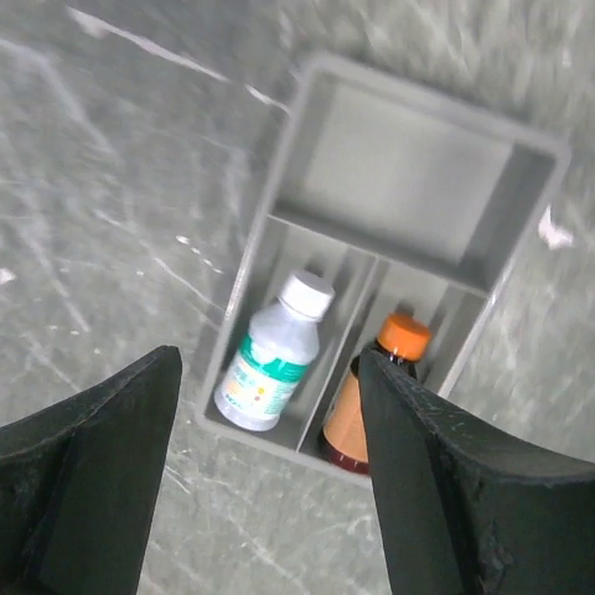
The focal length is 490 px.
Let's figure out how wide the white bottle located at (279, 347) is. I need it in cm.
4.1 cm

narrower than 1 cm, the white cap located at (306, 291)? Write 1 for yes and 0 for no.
0

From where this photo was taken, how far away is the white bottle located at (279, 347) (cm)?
28.6 cm

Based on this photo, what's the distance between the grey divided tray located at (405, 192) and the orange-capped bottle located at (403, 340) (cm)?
8.8 cm

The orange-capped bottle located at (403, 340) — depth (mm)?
283 mm

